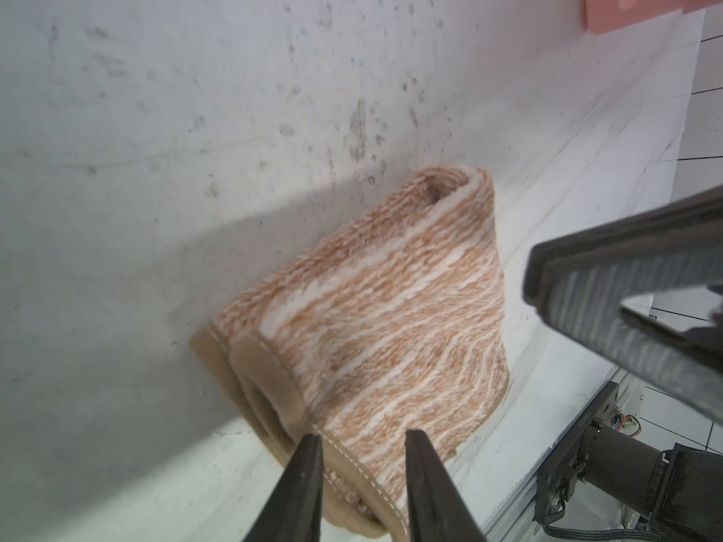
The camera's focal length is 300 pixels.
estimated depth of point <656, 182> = 38.5 cm
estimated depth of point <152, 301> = 8.1 cm
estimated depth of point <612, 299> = 6.5 cm
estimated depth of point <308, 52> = 9.4 cm
